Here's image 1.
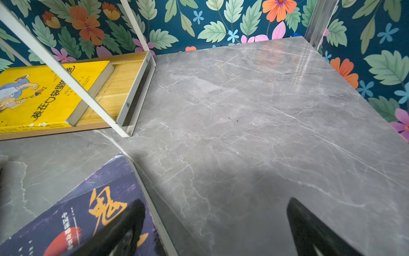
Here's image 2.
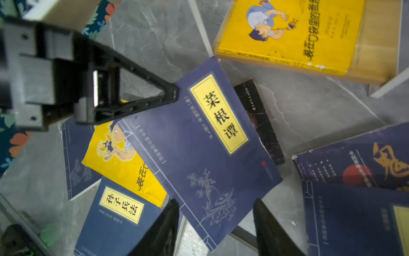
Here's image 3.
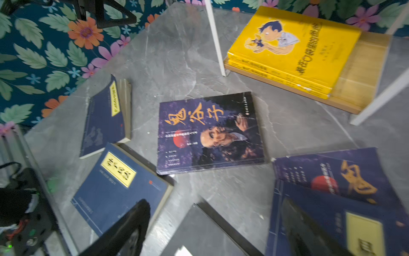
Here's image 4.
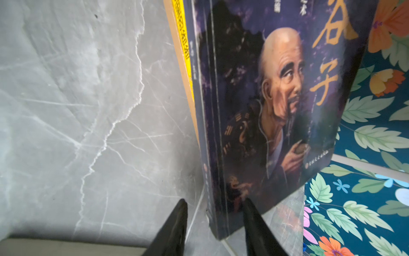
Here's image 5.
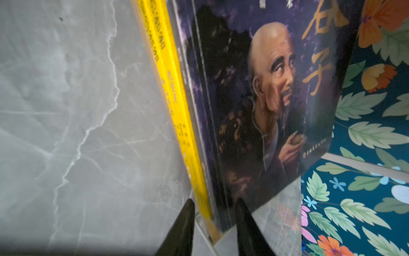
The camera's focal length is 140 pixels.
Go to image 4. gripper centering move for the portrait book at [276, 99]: Right 4 centimetres, up 6 centimetres
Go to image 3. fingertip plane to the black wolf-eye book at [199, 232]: 6 centimetres
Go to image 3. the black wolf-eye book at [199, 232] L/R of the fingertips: Left
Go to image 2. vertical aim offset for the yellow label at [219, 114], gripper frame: Up 2 centimetres
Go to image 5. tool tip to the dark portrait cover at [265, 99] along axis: 3 centimetres
